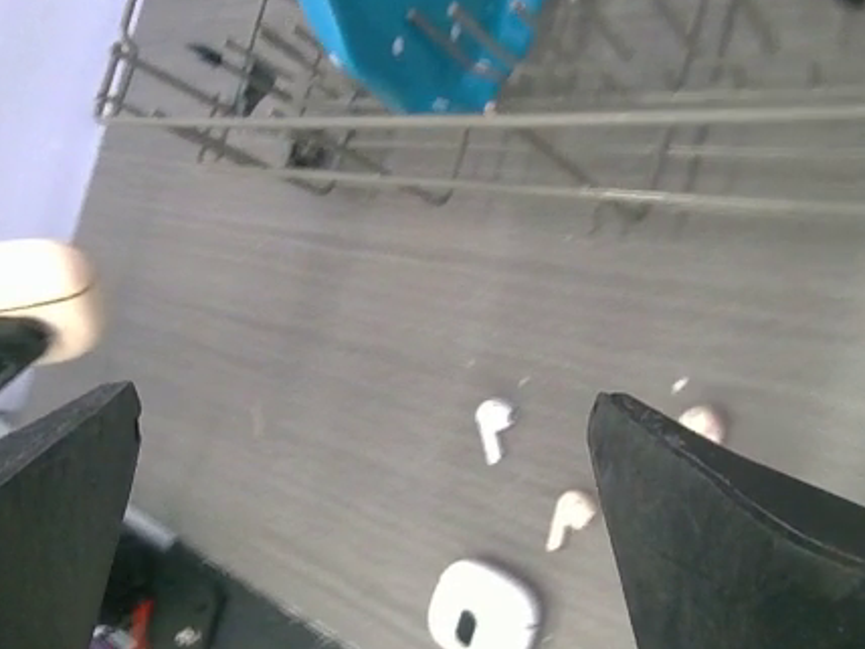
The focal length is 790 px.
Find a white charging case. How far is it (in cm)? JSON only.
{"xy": [482, 615], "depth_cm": 36.9}
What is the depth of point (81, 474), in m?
0.122
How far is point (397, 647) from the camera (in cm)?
42.2
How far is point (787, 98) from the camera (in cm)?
34.8
